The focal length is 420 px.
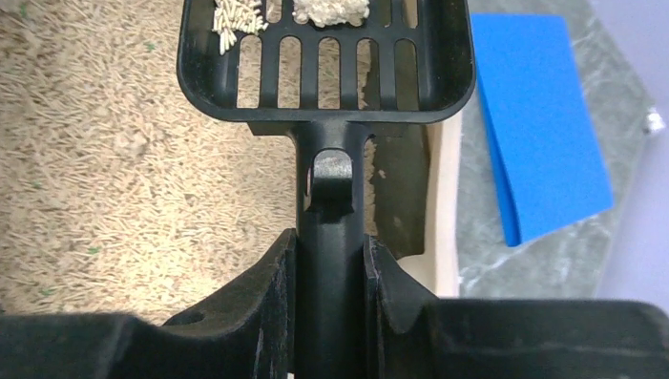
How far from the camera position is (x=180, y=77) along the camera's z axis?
0.137 metres

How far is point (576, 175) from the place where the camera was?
431 millimetres

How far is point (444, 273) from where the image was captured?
24.6 centimetres

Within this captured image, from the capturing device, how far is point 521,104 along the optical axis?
40.8cm

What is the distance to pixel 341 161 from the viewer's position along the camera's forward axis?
118 mm

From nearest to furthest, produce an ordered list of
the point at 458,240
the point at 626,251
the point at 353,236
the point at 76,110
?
1. the point at 353,236
2. the point at 76,110
3. the point at 458,240
4. the point at 626,251

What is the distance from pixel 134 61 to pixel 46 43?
4.1cm

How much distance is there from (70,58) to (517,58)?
15.10 inches

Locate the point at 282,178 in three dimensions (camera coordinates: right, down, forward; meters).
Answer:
(-0.034, -0.007, 0.281)

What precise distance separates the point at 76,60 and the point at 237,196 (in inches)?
4.45

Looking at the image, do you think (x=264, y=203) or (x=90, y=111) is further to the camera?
(x=264, y=203)

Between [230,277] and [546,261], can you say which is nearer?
[230,277]

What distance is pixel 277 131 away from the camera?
145mm

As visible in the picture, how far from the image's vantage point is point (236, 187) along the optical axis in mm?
268

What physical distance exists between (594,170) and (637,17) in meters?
0.201

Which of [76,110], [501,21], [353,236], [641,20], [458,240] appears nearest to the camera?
[353,236]

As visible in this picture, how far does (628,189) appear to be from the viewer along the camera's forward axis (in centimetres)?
51.3

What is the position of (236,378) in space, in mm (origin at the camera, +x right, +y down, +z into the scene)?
(-15, 29, 64)

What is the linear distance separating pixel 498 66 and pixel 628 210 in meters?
0.309

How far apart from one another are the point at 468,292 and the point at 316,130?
0.962 ft

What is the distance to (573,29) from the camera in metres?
0.473

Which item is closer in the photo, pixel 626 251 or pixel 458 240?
pixel 458 240

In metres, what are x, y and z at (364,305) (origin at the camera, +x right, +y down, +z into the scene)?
(0.009, 0.034, 0.120)
